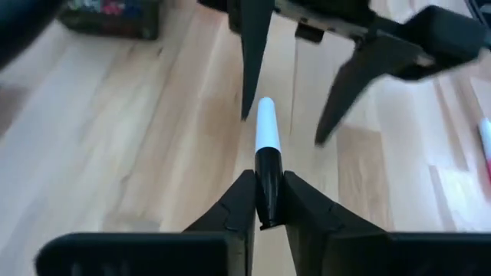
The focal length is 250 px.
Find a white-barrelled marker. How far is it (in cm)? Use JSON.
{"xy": [267, 134], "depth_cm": 11.9}
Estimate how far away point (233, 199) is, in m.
0.08
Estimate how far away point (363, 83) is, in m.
0.16
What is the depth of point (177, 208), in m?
0.18
